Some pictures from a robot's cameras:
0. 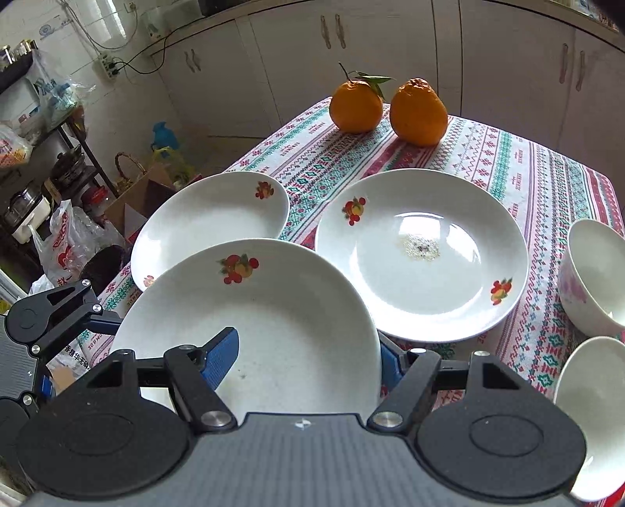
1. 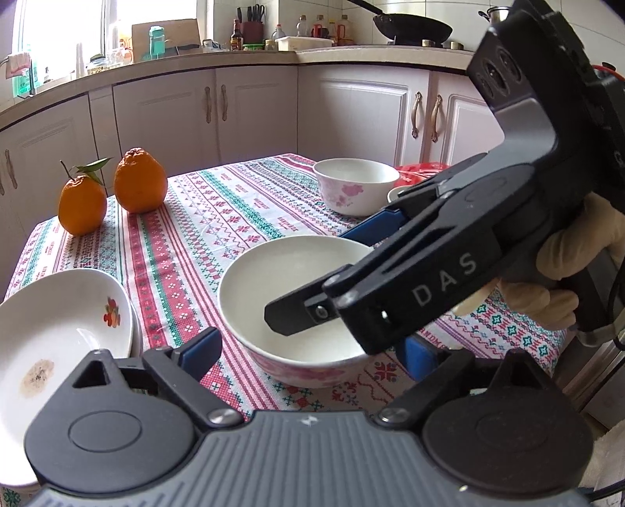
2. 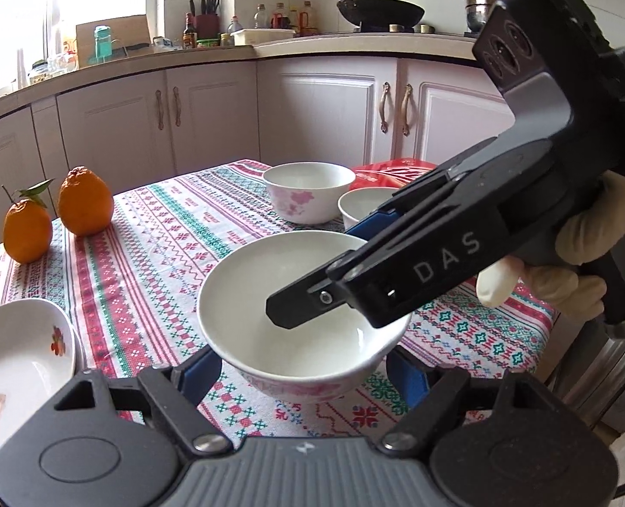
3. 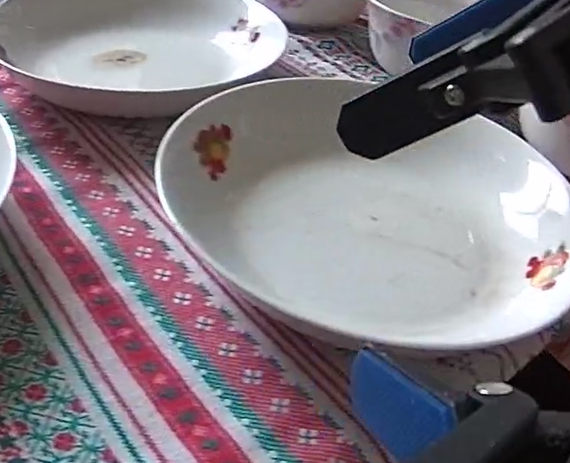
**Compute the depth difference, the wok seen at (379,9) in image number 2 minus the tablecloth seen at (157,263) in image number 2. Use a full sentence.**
The wok seen at (379,9) in image number 2 sits deeper in the scene than the tablecloth seen at (157,263) in image number 2, by 49.9 cm.

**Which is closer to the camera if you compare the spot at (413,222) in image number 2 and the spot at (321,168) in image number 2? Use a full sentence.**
Of the spot at (413,222) in image number 2 and the spot at (321,168) in image number 2, the camera is closer to the spot at (413,222) in image number 2.

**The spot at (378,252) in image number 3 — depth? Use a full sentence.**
The camera's distance to the spot at (378,252) in image number 3 comes out to 27.0 cm.

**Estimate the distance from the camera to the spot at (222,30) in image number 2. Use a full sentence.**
The spot at (222,30) in image number 2 appears at a camera distance of 121.9 cm.

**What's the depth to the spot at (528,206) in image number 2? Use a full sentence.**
Measured from the camera, the spot at (528,206) in image number 2 is 7.7 cm away.

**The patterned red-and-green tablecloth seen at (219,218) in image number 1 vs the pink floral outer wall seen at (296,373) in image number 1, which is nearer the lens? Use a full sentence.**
Between the patterned red-and-green tablecloth seen at (219,218) in image number 1 and the pink floral outer wall seen at (296,373) in image number 1, the one that comes first in depth is the pink floral outer wall.

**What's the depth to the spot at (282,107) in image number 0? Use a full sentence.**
The spot at (282,107) in image number 0 is at a depth of 121.8 cm.

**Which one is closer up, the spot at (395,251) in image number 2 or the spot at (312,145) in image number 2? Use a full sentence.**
Of the spot at (395,251) in image number 2 and the spot at (312,145) in image number 2, the camera is closer to the spot at (395,251) in image number 2.

